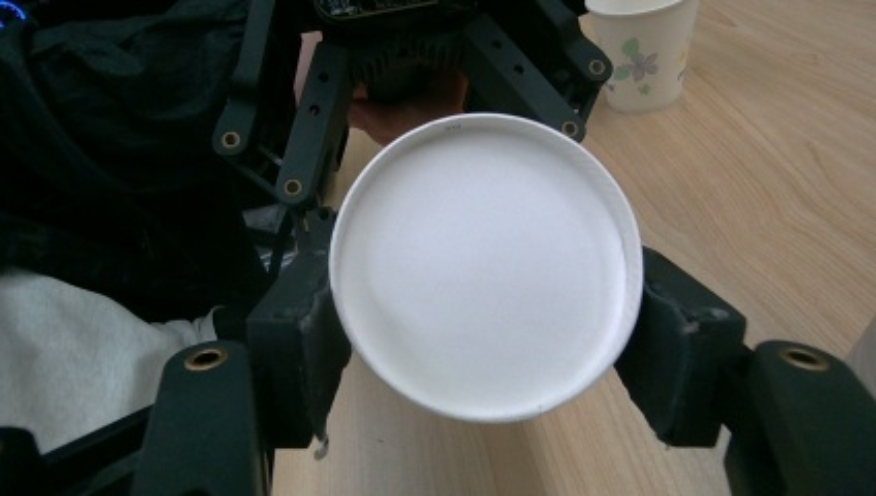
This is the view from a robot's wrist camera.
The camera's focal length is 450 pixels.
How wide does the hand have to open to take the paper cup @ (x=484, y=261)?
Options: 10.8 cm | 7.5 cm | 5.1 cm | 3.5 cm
5.1 cm
